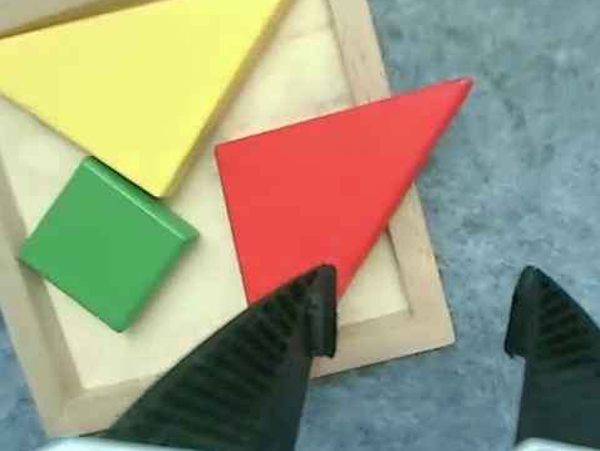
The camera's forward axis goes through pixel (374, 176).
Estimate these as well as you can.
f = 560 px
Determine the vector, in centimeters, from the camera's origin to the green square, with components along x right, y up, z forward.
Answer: (-7.1, -1.7, 15.1)
